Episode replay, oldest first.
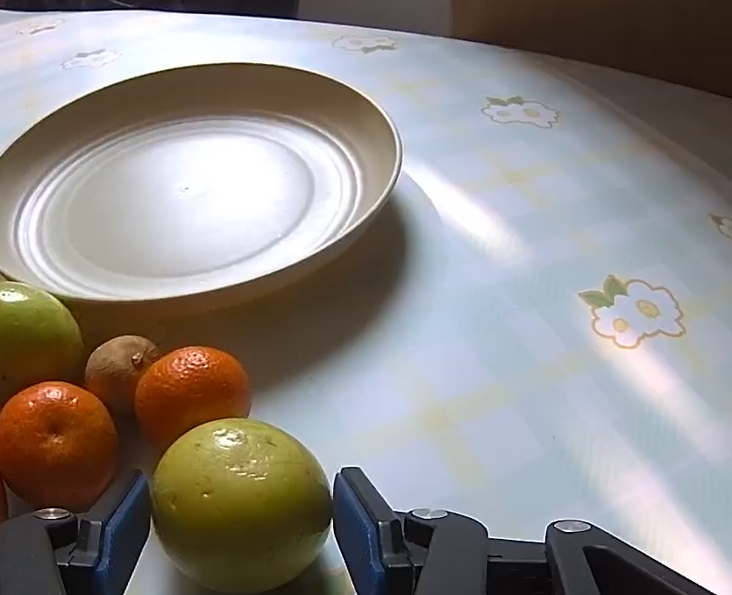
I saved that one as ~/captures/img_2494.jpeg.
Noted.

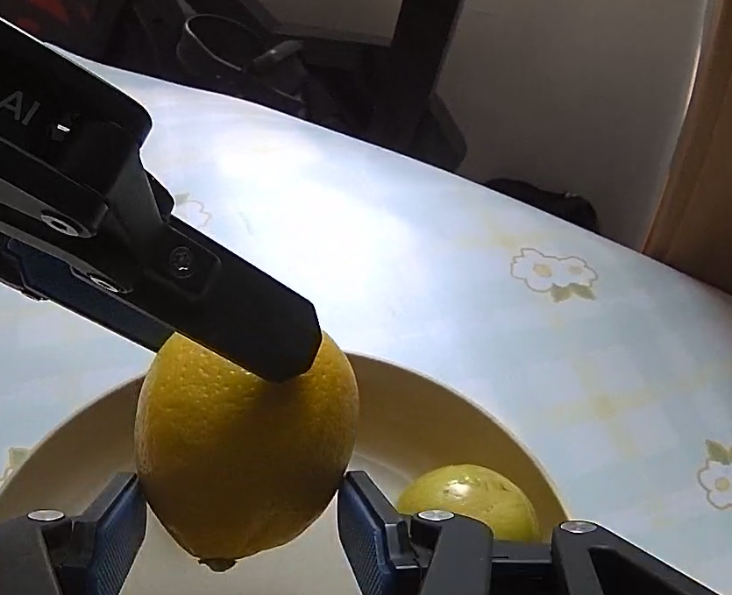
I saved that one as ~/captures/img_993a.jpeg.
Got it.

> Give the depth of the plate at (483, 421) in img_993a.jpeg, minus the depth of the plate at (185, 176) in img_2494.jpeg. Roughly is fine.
-89 millimetres
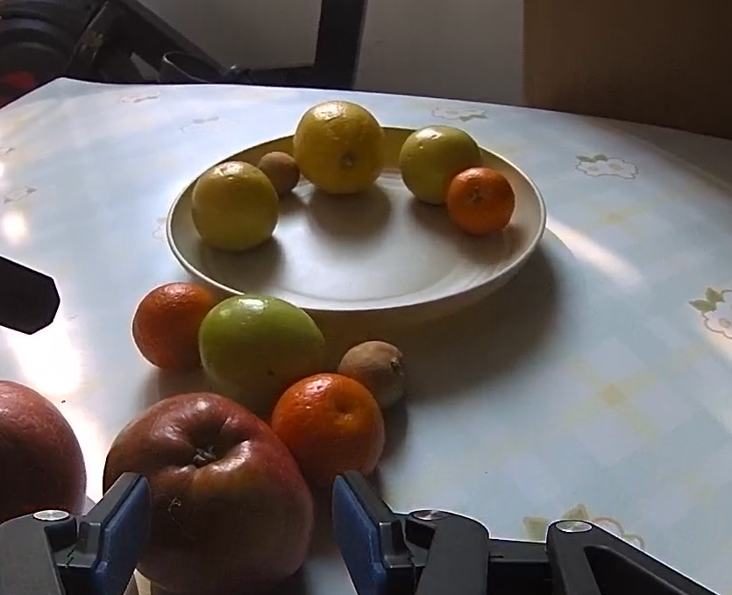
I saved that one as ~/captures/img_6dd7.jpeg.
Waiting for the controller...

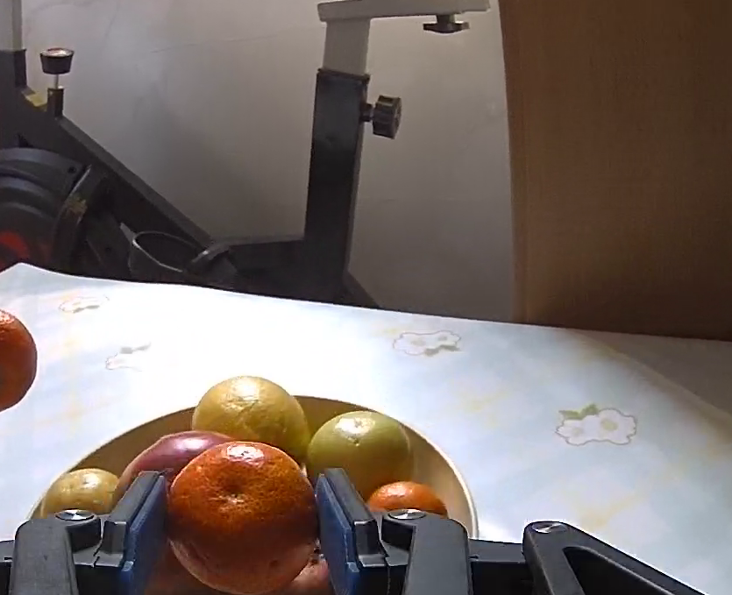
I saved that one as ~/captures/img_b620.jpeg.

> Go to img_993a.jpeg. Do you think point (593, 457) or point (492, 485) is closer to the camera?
point (492, 485)
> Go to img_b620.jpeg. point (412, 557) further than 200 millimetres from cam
no
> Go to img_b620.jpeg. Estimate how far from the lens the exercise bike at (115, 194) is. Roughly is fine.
960 millimetres
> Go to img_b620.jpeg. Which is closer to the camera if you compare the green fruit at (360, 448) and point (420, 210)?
the green fruit at (360, 448)
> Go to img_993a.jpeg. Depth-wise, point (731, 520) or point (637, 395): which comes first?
point (731, 520)
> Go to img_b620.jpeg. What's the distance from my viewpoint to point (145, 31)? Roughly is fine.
1134 millimetres
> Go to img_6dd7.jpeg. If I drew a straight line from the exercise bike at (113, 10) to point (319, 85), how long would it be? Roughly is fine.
370 millimetres
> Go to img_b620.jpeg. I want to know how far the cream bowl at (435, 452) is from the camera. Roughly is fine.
287 millimetres
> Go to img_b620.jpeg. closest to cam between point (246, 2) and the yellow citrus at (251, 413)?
the yellow citrus at (251, 413)
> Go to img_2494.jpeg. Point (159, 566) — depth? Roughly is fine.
171 millimetres
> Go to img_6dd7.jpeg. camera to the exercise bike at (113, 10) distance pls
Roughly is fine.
945 millimetres
